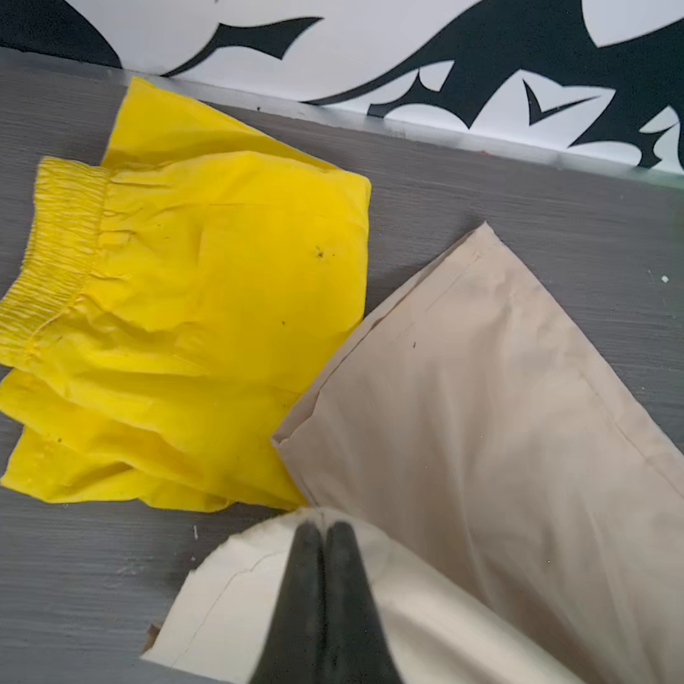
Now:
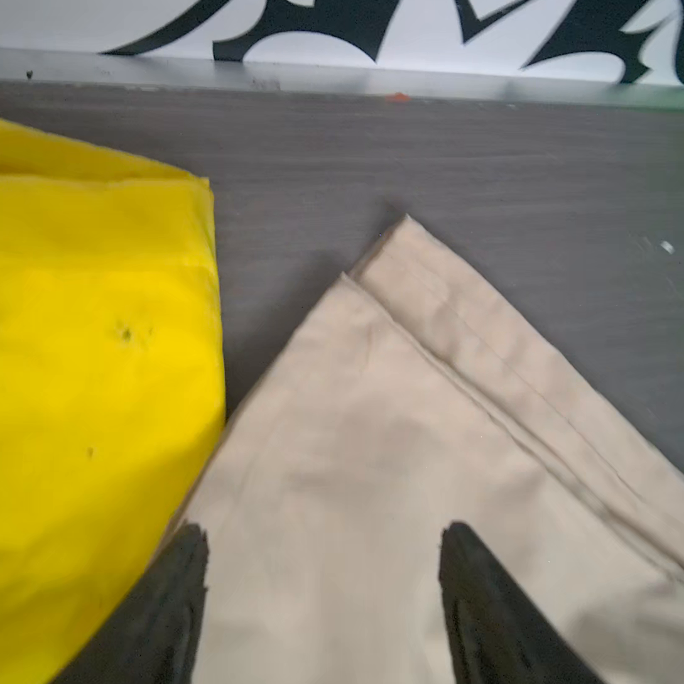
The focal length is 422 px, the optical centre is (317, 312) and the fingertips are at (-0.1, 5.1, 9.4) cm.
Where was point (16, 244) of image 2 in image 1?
[273, 194]
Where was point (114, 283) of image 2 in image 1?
[318, 224]
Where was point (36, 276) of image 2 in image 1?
[278, 213]
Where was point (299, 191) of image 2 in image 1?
[415, 199]
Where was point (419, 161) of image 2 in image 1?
[493, 194]
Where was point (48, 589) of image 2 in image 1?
[253, 388]
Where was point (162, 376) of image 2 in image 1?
[334, 282]
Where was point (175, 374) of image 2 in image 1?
[342, 282]
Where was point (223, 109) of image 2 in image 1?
[375, 144]
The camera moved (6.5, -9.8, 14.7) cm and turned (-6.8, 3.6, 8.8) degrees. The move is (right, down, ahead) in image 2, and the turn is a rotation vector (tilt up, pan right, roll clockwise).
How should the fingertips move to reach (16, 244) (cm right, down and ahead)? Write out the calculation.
Match in image 1: (273, 194)
Lens distortion: small
With the camera's turn undone = (273, 194) rotated by (6.8, -3.6, -8.8) degrees = (221, 147)
Shift in x = 221 - 16 = 205 px
Pixels from centre = 221 - 317 = -96 px
Depth = (focal length * move right - pixels from centre * move ahead) / shift = (422 * 6.5 - (-96) * 14.7) / 205 = (2743 - (-1411.2)) / 205 = 4154.2 / 205 = 20.3 cm
Right of the camera ≈ -14.6 cm
Down from the camera ≈ -3.1 cm
From the fingertips = (right, down, depth) - fingertips = (-14.6, -3.1, 20.3) - (-0.1, 5.1, 9.4) = (-14.5, -8.2, 10.9) cm
Would the fingertips close on that exact spot? no
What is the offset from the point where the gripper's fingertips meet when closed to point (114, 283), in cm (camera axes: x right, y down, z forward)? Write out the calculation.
Match in image 1: (318, 224)
Lens distortion: small
With the camera's turn undone = (318, 224) rotated by (6.8, -3.6, -8.8) degrees = (273, 173)
Shift in x = 273 - 114 = 159 px
Pixels from centre = 273 - 317 = -44 px
Depth = (focal length * move right - pixels from centre * move ahead) / shift = (422 * 6.5 - (-44) * 14.7) / 159 = (2743 - (-646.8)) / 159 = 3389.8 / 159 = 21.3 cm
Right of the camera = (x - centre x) * depth / focal length = (114 - 317) * 21.3 / 422 = -10.2 cm
Down from the camera = (y - centre y) * depth / focal length = (283 - 312) * 21.3 / 422 = -1.5 cm
From the fingertips = (right, down, depth) - fingertips = (-10.2, -1.5, 21.3) - (-0.1, 5.1, 9.4) = (-10.1, -6.6, 11.9) cm
Would the fingertips close on that exact spot? no
